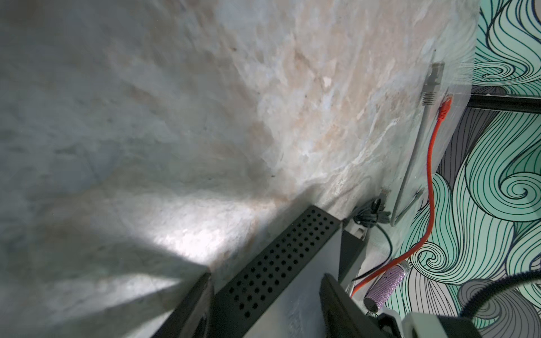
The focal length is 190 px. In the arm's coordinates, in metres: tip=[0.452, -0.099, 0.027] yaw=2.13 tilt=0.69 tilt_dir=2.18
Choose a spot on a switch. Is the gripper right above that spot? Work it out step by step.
Switch: pixel (278, 257)
Spot straight below the gripper: (242, 258)
Offset right in the picture ≈ 0.018 m
Offset up in the picture ≈ -0.004 m
Picture right, in the arm's axes = (cos(yaw), sin(yaw)) = (cos(2.13), sin(2.13)) = (-0.531, 0.848)
Picture up, in the arm's axes = (-sin(yaw), cos(yaw)) = (-0.848, -0.531)
Move = offset right × picture right + offset up × picture up = 0.018 × (-0.531, 0.848) + (-0.004) × (-0.848, -0.531) = (-0.006, 0.017) m
New position = tip + move = (0.452, -0.099) + (-0.006, 0.017) = (0.446, -0.082) m
Distance to move = √((-0.006)² + 0.017²) = 0.018 m
Lined up (within 0.02 m)? 0.018 < 0.02, so yes
